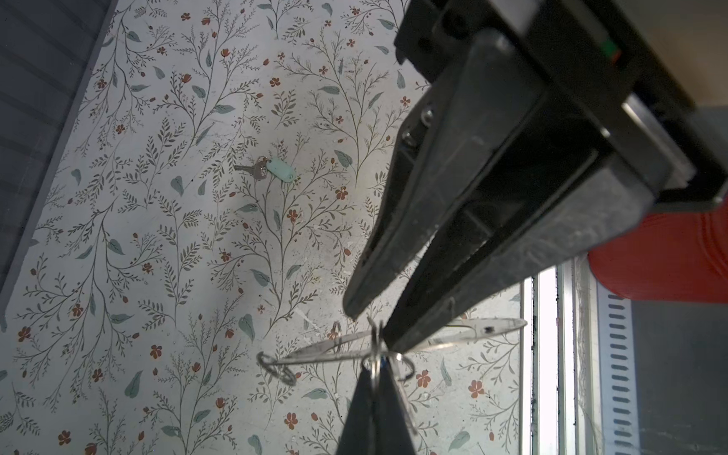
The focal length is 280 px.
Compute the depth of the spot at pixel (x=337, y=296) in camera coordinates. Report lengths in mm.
377 millimetres
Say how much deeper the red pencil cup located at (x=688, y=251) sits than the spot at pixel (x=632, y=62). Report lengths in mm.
169 millimetres
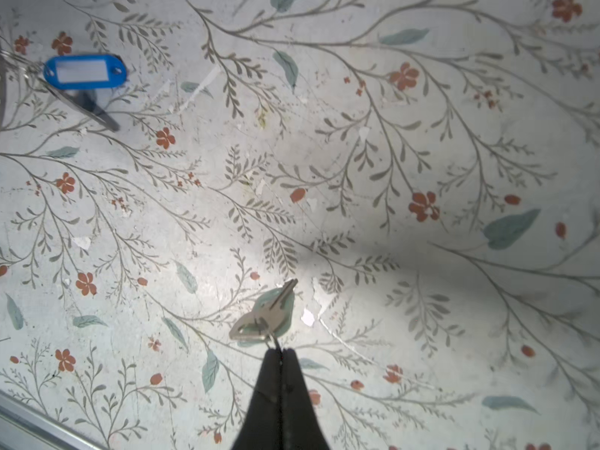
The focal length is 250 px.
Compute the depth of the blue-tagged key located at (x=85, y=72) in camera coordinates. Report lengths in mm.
157 millimetres
